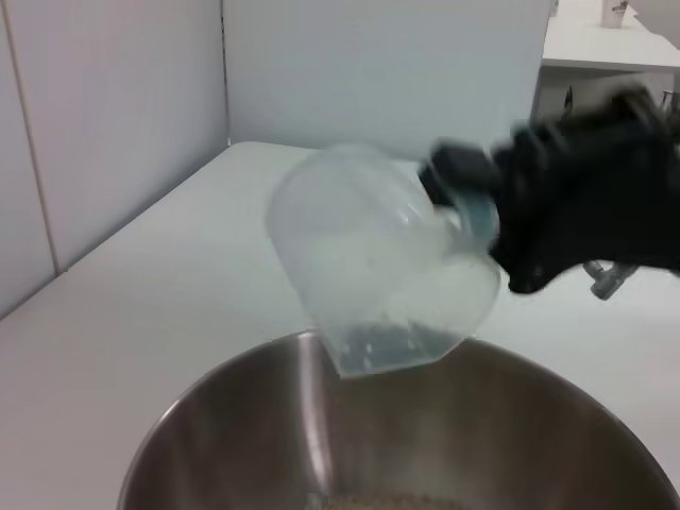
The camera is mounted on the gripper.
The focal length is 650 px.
> Compare the depth of point <636, 389> and point <255, 417>; which is closer to the camera?
point <255, 417>
> What's the range from the camera to point <214, 260>, in cm? Roughly is fine.
59 cm
> Tell me how far into the scene point <29, 421> sits, measured from the camera. Use cm. Roughly is fine.
41 cm
> What's the distance to point <517, 66> from the camera position, in cm? Roughly is fine.
74 cm
> Which is more close to camera, point <321, 347> or point <540, 57>?
point <321, 347>
